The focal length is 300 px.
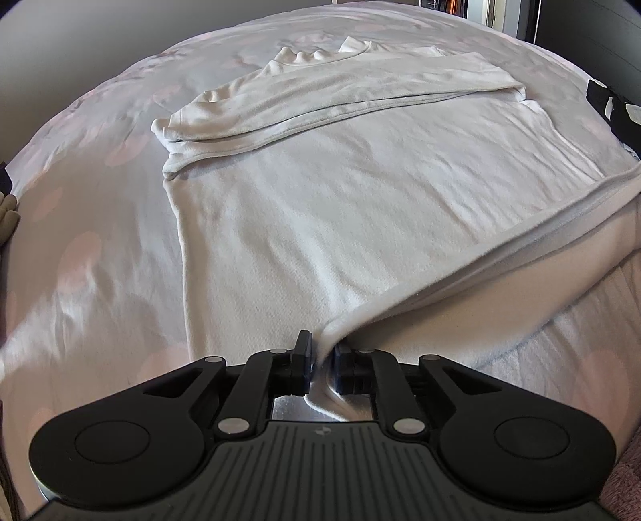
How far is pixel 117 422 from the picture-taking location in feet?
0.17

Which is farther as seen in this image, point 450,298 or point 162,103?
point 162,103

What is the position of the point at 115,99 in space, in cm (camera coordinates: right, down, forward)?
(-47.9, -39.0, 48.4)

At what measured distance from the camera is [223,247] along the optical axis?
205 mm

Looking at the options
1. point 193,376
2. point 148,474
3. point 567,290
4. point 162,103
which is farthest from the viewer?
point 162,103

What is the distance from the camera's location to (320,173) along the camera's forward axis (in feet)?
0.78

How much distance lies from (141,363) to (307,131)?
0.816 feet

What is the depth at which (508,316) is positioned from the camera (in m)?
0.15

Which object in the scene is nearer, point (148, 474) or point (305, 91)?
point (148, 474)

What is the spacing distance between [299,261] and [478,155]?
0.635 ft

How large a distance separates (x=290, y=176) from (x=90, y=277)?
0.20 m

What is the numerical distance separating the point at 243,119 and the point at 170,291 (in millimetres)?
202

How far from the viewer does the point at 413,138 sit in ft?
0.84

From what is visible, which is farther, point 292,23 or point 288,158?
point 292,23

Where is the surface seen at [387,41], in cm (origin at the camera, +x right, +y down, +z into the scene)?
(12.3, -42.3, 43.2)

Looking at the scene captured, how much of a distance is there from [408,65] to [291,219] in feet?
1.03

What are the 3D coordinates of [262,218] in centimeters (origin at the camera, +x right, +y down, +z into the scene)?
(-4.4, -3.6, 21.7)

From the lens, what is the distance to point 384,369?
0.302ft

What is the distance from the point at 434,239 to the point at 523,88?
12.61 inches

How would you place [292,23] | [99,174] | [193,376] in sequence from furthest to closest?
[292,23] → [99,174] → [193,376]

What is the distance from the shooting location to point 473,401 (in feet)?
0.21

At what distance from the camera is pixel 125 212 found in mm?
246

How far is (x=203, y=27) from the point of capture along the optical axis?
3.796ft
